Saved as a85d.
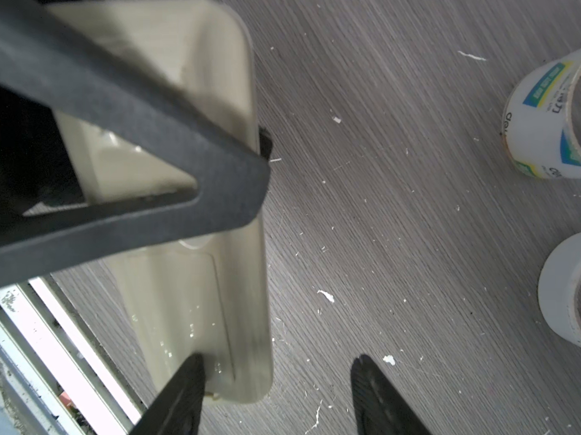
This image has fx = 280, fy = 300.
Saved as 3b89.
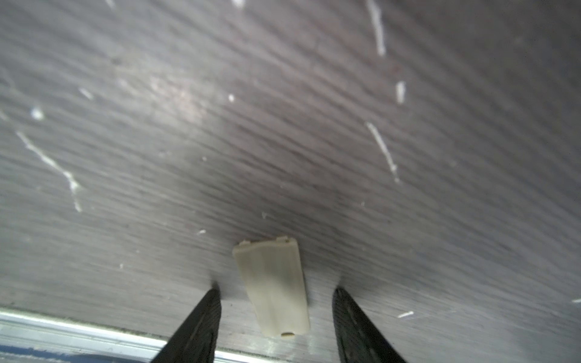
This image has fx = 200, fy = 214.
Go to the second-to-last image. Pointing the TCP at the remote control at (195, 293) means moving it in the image up.
